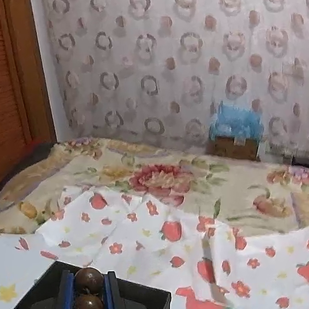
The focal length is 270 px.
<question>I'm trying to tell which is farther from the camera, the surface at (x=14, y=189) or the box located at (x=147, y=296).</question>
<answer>The surface at (x=14, y=189).</answer>
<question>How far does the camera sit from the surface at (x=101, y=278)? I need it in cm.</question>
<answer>Maybe 10.6 centimeters.</answer>
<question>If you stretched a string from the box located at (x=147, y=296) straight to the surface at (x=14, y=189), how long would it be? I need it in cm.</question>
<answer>Estimated: 92.1 centimeters.</answer>
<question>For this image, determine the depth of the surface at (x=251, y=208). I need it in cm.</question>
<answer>The depth is 94.3 centimeters.</answer>
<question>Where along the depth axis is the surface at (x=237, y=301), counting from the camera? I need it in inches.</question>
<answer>Around 20.5 inches.</answer>
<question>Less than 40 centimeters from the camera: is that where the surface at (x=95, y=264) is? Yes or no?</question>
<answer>no</answer>
